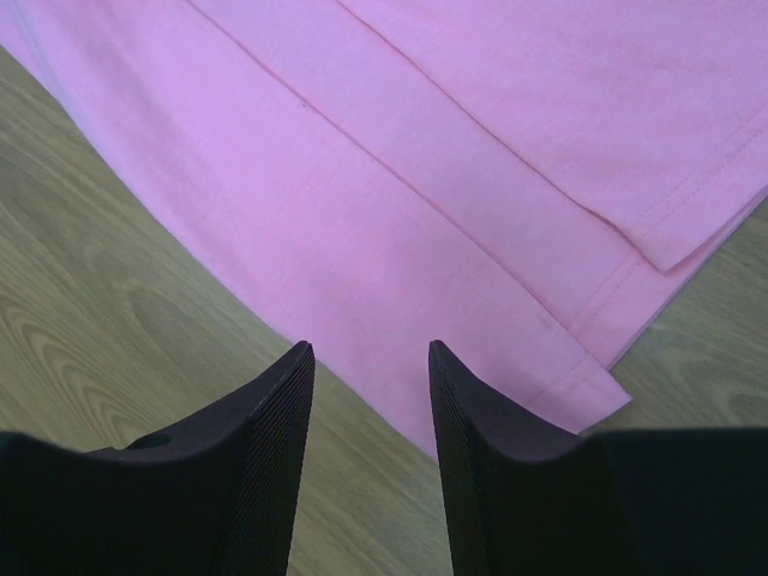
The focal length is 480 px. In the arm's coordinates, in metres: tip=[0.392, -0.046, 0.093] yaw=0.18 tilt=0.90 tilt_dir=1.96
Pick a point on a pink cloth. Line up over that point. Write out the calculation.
Pink cloth: pixel (495, 179)
Spot straight below the gripper: (418, 331)
Offset right in the picture ≈ 0.037 m
Offset up in the picture ≈ 0.069 m
Picture right, in the arm's axes = (cos(yaw), sin(yaw)) = (cos(0.18), sin(0.18)) = (0.984, 0.179)
Picture up, in the arm's axes = (-sin(yaw), cos(yaw)) = (-0.179, 0.984)
Move = offset right · picture right + offset up · picture up = 0.037 · (0.984, 0.179) + 0.069 · (-0.179, 0.984) = (0.024, 0.075) m
New position = tip + move = (0.392, -0.046) + (0.024, 0.075) = (0.416, 0.029) m
Length of the move = √(0.024² + 0.075²) = 0.079 m
Already lined up (within 0.02 m)? 0.079 ≥ 0.02, so no
